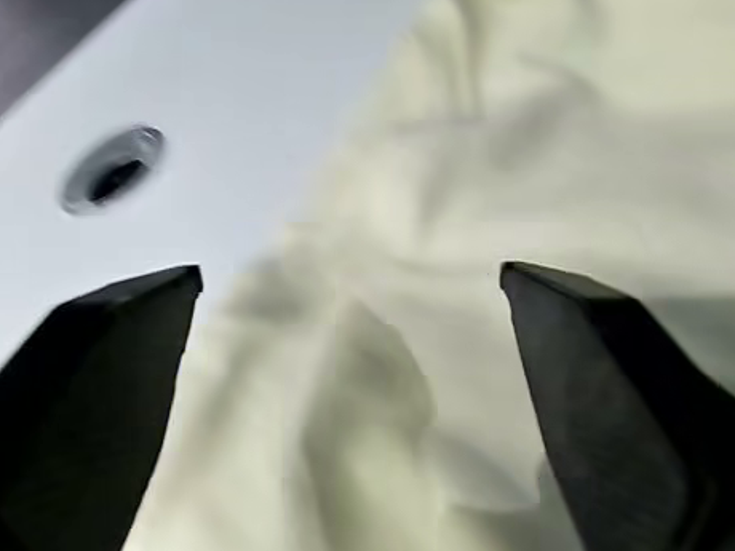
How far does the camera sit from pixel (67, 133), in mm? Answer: I'd estimate 308 mm.
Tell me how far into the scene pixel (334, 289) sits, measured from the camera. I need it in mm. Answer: Looks like 159 mm.
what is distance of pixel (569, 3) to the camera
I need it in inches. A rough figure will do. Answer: About 8 in.
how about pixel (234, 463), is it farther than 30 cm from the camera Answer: nope
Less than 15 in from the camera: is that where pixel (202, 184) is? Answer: yep
